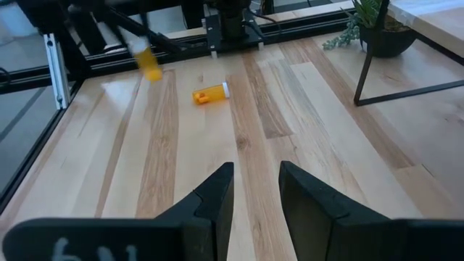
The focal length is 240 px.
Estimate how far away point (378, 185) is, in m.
0.27
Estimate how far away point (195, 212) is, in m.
0.06
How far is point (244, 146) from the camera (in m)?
0.34
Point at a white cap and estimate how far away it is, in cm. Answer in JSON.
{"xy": [225, 83], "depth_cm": 41.2}
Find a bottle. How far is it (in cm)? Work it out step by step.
Location: (213, 93)
Opposite edges: (193, 100), (228, 89)
Size in the image = sqrt((228 - 193)^2 + (100 - 89)^2) = 37 px
Physical size: about 6.4 cm
Distance = focal length * physical size / size in the image = 240 * 6.4 / 37 = 41.5 cm
